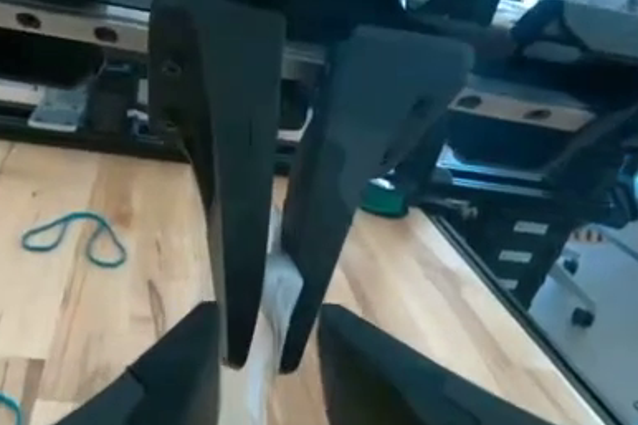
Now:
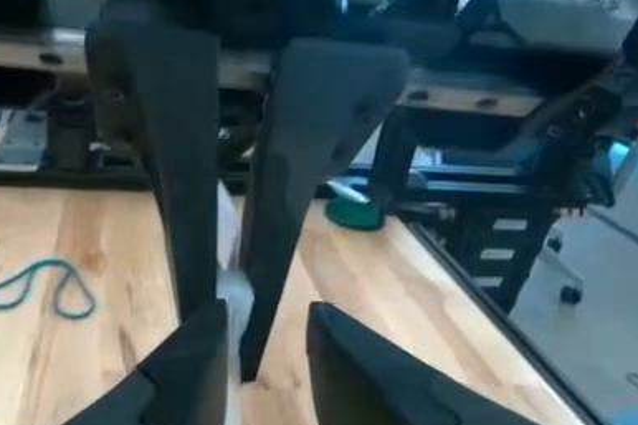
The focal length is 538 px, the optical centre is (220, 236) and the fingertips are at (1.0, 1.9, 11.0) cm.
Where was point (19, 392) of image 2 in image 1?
[51, 326]
